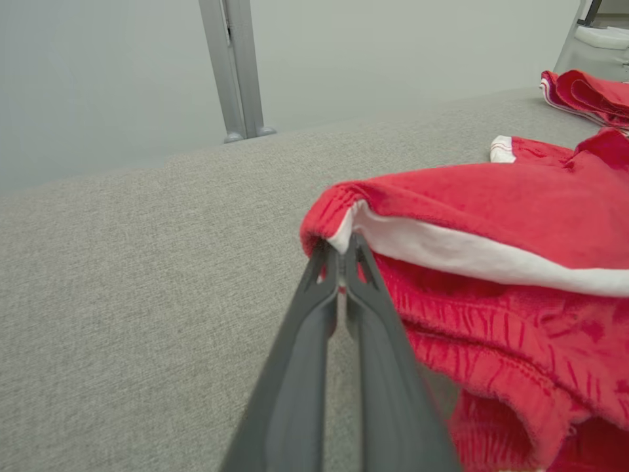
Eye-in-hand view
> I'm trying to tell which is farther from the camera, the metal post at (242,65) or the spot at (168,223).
the metal post at (242,65)
